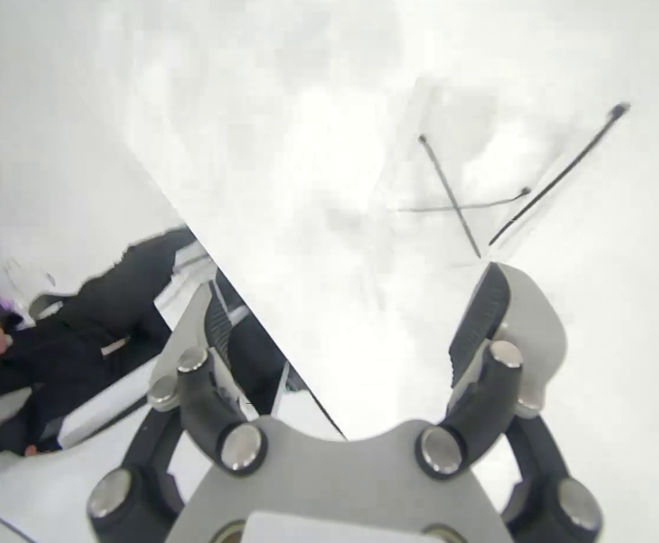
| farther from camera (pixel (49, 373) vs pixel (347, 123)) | Pixel (49, 373). |
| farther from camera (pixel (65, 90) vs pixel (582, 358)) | Pixel (65, 90). |
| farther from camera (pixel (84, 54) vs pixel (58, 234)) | Pixel (58, 234). |
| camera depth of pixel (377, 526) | 5.0 centimetres. |
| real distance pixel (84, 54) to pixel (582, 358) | 54.8 centimetres. |
